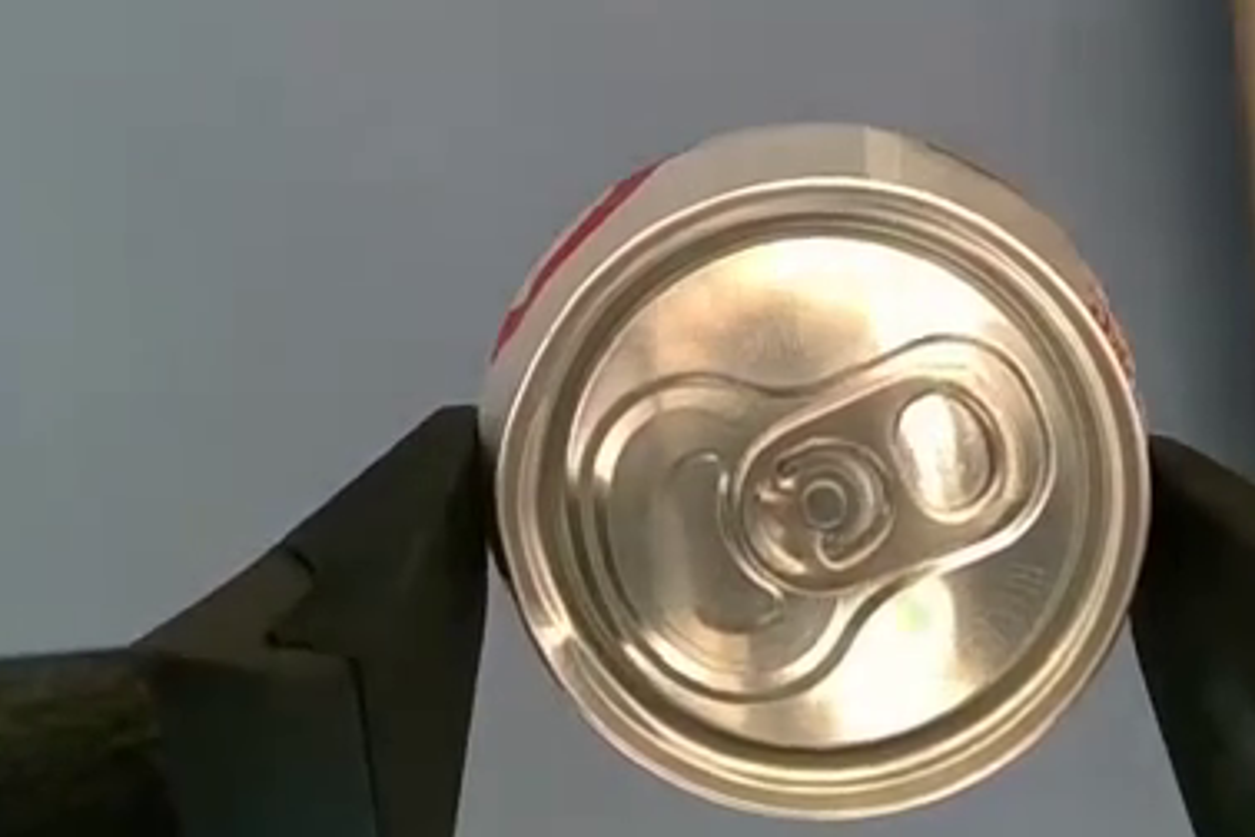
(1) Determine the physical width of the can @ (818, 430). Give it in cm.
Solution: Around 5.6 centimetres across.
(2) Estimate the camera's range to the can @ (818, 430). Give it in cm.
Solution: The depth is 9.4 centimetres.
